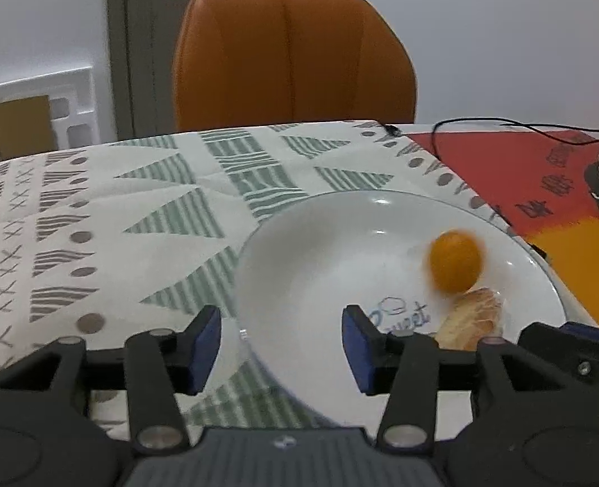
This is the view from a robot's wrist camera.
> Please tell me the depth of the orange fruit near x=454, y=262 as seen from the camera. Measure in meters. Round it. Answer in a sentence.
The orange fruit near x=454, y=262 lies at roughly 0.25 meters from the camera.
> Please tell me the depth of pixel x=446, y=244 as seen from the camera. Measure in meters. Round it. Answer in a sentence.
Pixel x=446, y=244 lies at roughly 0.26 meters from the camera.
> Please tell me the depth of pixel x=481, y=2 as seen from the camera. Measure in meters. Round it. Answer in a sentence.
Pixel x=481, y=2 lies at roughly 0.86 meters from the camera.
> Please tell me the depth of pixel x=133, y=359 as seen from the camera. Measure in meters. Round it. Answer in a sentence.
Pixel x=133, y=359 lies at roughly 0.09 meters from the camera.
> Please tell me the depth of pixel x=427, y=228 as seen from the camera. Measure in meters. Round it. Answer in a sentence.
Pixel x=427, y=228 lies at roughly 0.30 meters from the camera.
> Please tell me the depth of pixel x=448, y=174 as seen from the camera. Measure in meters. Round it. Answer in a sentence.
Pixel x=448, y=174 lies at roughly 0.39 meters from the camera.
